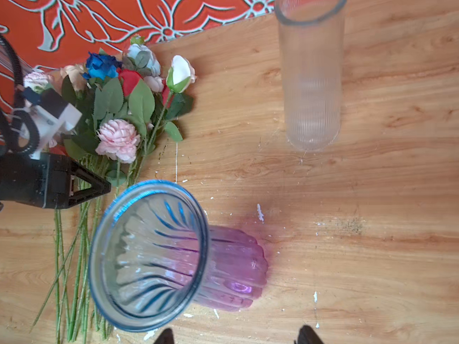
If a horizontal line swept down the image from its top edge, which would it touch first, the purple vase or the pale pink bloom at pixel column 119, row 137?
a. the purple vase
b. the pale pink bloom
b

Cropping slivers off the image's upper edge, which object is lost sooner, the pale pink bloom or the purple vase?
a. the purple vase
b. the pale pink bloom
b

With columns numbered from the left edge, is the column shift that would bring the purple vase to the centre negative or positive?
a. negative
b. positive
b

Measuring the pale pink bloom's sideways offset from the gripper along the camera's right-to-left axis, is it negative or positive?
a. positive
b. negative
a

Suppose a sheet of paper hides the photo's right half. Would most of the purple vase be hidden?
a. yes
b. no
b

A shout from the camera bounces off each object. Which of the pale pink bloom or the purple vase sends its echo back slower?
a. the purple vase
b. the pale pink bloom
b

